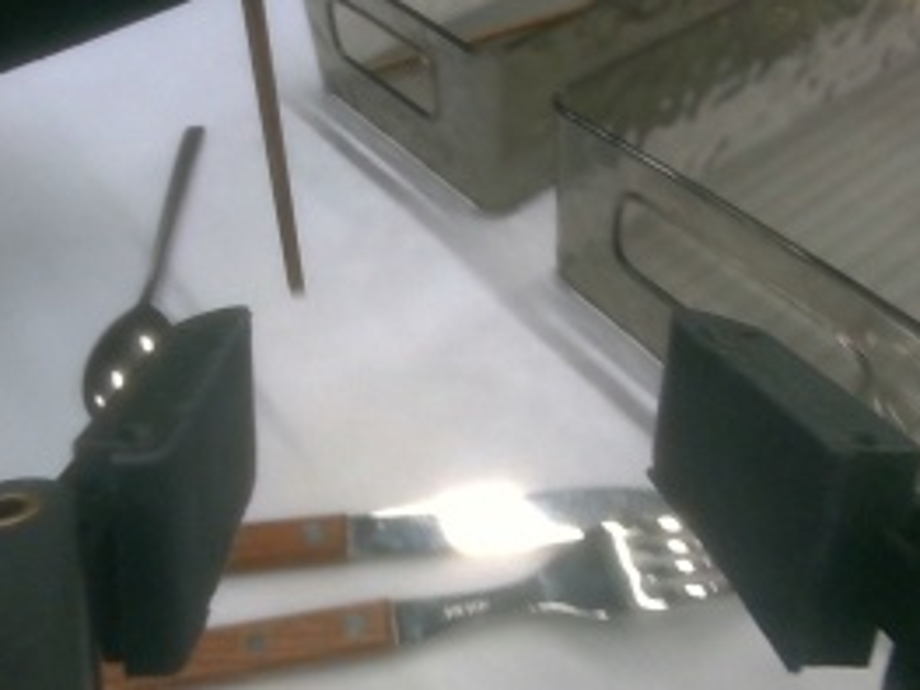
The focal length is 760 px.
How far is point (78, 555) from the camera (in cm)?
6.2
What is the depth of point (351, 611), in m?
0.206
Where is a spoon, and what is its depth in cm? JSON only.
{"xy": [145, 323], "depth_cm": 29.4}
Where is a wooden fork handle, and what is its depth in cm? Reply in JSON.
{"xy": [250, 649], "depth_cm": 20.2}
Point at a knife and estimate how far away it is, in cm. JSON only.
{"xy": [494, 520], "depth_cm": 22.7}
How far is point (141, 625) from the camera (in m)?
0.072
